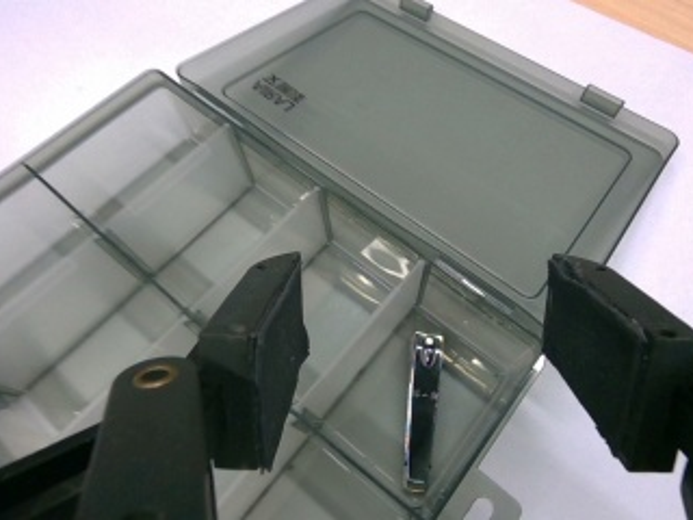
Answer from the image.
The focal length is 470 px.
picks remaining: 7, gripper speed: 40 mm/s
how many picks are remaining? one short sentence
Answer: There are 7 picks remaining.
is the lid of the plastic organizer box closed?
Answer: No, it's open.
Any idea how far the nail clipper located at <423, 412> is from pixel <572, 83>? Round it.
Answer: 7 inches
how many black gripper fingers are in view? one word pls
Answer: Two
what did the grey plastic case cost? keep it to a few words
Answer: Can't tell from the photo.
